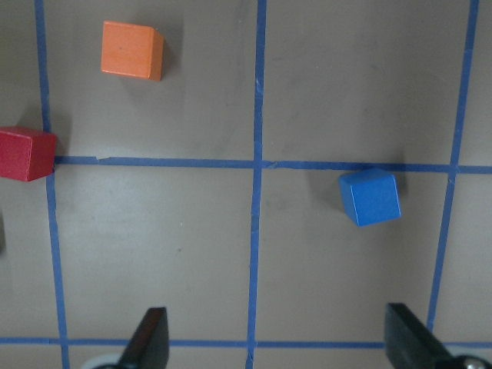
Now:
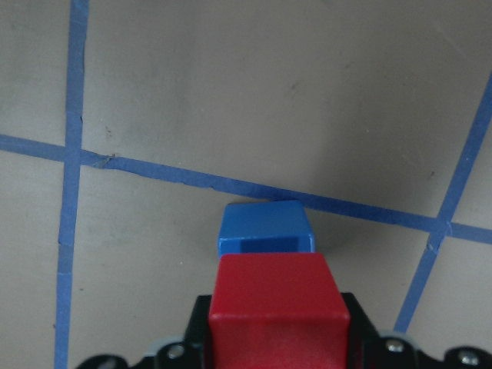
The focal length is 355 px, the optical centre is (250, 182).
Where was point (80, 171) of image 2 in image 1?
[261, 172]
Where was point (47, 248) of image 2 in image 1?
[245, 218]
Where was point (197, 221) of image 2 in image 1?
[324, 188]
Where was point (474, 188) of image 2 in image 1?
[465, 145]
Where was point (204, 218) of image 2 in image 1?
[328, 186]
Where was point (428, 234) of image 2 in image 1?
[447, 174]
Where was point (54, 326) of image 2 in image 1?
[249, 266]
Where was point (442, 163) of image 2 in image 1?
[446, 135]
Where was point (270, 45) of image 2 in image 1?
[351, 93]
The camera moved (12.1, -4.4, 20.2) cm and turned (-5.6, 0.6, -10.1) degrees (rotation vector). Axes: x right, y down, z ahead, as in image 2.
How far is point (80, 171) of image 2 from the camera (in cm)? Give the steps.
Match in image 1: (261, 172)
Lens distortion: small
Corrected for the turn = (261, 172) rotated by (5.6, -0.6, 10.1) degrees = (262, 139)
Shift in x = 262 - 80 = 182 px
Pixels from centre = 262 - 250 = 12 px
Depth = (focal length * move right - pixels from centre * move ahead) / shift = (355 * 12.1 - 12 * 20.2) / 182 = (4295.5 - 242.4) / 182 = 4053.1 / 182 = 22.3 cm
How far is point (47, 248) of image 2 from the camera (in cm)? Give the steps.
Match in image 1: (245, 218)
Lens distortion: small
Corrected for the turn = (245, 218) rotated by (5.6, -0.6, 10.1) degrees = (238, 182)
Shift in x = 238 - 47 = 191 px
Pixels from centre = 238 - 250 = -12 px
Depth = (focal length * move right - pixels from centre * move ahead) / shift = (355 * 12.1 - (-12) * 20.2) / 191 = (4295.5 - (-242.4)) / 191 = 4537.9 / 191 = 23.8 cm
